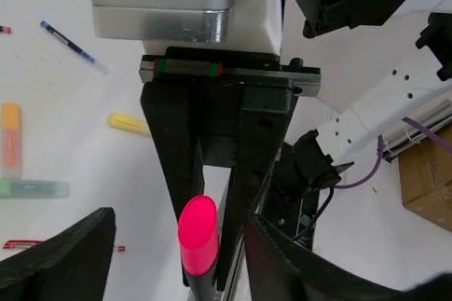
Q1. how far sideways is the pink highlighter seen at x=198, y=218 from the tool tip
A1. 1 cm right

